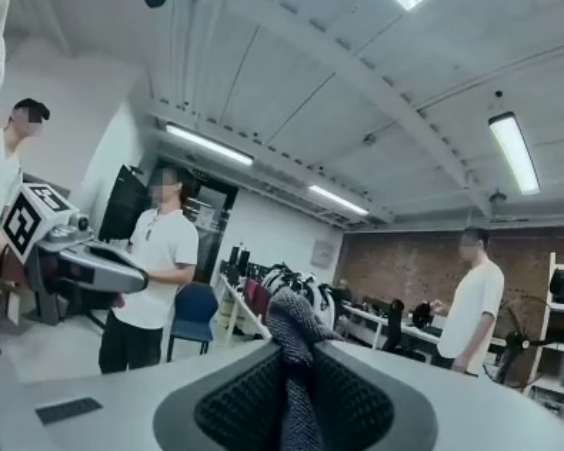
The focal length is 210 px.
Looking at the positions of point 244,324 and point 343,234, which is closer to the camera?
point 244,324

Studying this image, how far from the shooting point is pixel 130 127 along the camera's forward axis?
241.9 cm

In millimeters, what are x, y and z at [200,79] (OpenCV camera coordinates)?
(-937, -1646, 2152)

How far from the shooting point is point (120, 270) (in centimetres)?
21.3

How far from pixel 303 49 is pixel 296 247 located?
13.463 ft

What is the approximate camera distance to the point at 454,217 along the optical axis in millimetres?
3077

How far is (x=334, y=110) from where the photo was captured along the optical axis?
2097mm

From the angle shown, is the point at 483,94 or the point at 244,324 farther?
the point at 244,324

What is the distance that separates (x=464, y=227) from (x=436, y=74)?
266.1 cm

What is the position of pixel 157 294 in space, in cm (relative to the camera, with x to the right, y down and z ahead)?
(-65.5, 35.3, 103.1)

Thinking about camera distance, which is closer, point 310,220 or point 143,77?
point 143,77

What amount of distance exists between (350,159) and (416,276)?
2438 millimetres

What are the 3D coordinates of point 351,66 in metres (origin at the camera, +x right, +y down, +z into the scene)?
(0.511, -1.235, 1.414)

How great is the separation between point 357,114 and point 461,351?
7.403ft

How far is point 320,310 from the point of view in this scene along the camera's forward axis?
4.966 feet

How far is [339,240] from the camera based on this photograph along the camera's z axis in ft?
17.42

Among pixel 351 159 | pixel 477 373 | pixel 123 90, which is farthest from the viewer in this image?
pixel 351 159

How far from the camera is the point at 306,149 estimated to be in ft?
9.86

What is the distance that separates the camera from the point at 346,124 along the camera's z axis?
2.25 m

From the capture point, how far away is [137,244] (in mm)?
1110

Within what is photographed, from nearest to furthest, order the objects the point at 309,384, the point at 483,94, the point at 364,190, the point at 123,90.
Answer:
the point at 309,384, the point at 483,94, the point at 123,90, the point at 364,190

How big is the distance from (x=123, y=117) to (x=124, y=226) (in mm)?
1246

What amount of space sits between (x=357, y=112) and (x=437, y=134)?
0.86 metres
